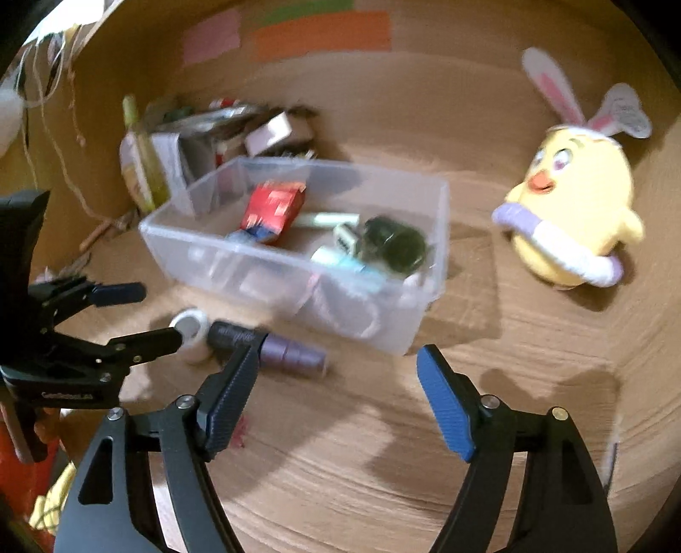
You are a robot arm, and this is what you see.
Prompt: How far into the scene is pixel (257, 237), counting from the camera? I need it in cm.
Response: 23.9 centimetres

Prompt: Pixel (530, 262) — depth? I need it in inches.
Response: 8.5 inches

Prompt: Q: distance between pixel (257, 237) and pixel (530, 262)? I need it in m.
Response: 0.275 metres

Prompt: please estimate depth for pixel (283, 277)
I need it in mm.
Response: 171 millimetres

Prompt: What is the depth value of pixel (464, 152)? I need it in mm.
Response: 292 millimetres

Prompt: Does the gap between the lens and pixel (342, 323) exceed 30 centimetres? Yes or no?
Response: no

